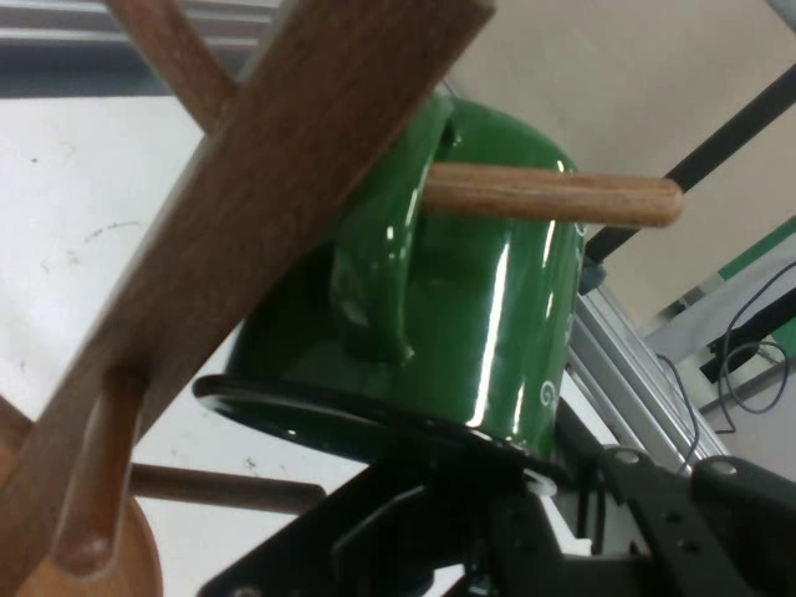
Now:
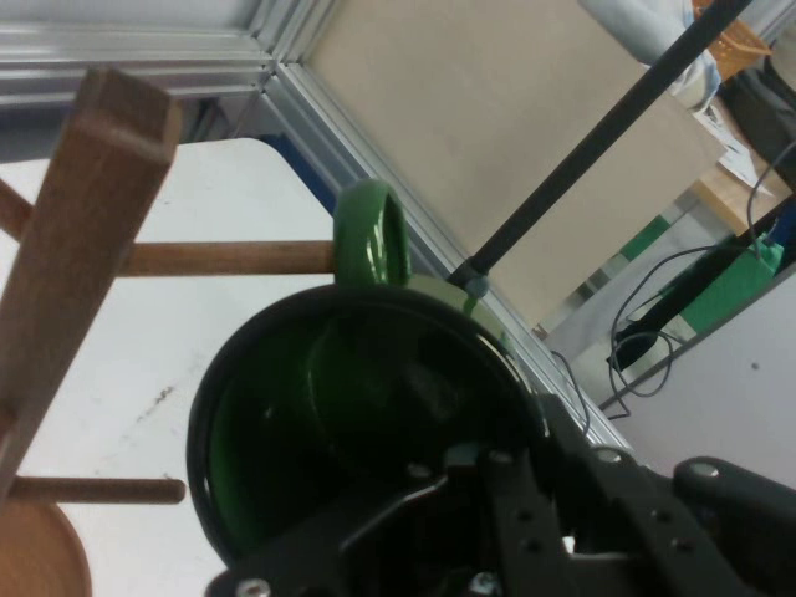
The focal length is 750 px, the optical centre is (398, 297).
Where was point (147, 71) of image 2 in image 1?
[242, 20]
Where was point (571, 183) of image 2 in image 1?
[714, 165]
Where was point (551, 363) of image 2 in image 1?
[657, 368]
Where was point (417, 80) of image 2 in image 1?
[529, 46]
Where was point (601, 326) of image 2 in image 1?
[710, 332]
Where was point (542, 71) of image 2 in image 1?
[678, 40]
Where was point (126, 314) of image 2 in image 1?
hidden
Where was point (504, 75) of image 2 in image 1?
[632, 43]
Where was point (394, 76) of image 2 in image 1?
[504, 41]
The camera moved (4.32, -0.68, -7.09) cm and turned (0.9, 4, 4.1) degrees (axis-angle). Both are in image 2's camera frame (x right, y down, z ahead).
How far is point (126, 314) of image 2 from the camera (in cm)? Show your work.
Match in image 1: hidden, so can't triangulate
Depth by eye: about 54.3 cm
